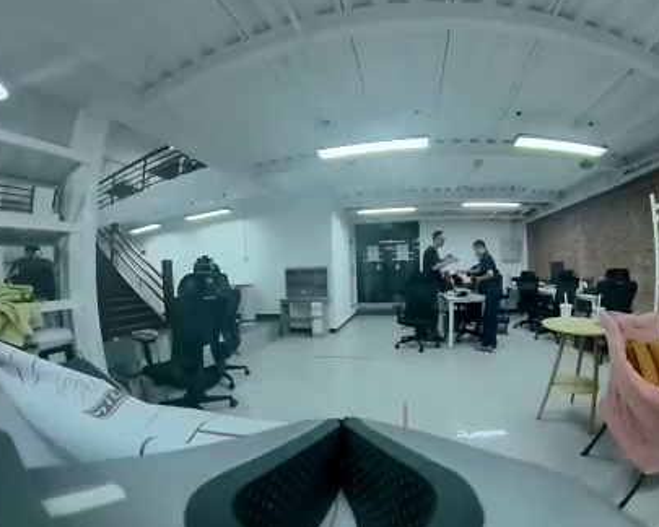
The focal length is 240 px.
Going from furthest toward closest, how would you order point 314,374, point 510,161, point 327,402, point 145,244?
point 145,244 → point 510,161 → point 314,374 → point 327,402

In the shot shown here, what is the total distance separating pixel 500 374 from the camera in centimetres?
209.3

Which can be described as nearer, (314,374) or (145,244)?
(314,374)

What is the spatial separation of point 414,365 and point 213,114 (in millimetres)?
3668

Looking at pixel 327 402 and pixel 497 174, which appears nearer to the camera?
pixel 327 402

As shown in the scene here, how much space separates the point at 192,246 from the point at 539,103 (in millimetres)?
6449

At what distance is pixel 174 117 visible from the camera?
228.9 cm

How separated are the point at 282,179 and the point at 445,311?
3541 millimetres

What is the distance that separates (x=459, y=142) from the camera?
3.035 meters

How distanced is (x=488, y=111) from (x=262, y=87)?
2.413 m

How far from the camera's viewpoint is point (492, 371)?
7.255 feet

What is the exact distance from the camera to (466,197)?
15.312 ft

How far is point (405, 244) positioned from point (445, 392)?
3946 mm

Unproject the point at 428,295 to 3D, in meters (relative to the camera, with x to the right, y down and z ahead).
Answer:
(1.574, 0.482, 3.693)

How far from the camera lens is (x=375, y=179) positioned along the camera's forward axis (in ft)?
14.067

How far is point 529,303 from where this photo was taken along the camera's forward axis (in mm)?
4149

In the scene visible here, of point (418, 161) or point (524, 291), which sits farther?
point (524, 291)

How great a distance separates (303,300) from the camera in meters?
4.762

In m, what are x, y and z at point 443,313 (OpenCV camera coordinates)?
(1.896, 0.797, 3.780)

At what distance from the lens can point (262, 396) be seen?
2.194 m

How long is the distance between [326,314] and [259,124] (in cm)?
347.3

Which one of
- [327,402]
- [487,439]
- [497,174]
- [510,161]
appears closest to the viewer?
[487,439]

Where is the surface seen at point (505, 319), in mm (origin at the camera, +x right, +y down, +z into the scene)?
(3255, 966, 3849)
